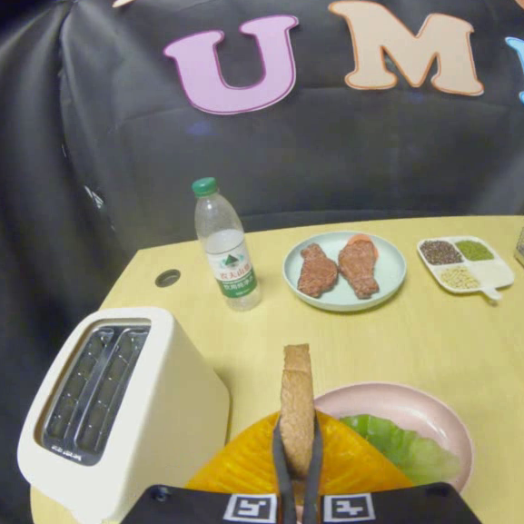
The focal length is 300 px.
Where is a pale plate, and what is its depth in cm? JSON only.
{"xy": [338, 298], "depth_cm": 47.5}
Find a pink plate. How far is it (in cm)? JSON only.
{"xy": [394, 402], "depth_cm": 31.4}
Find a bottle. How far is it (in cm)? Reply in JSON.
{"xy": [217, 221], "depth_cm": 37.4}
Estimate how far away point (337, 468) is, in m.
0.090
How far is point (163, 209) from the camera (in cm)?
72.6
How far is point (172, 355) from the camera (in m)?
0.227
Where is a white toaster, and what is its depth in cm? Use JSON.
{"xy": [124, 430], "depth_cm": 15.7}
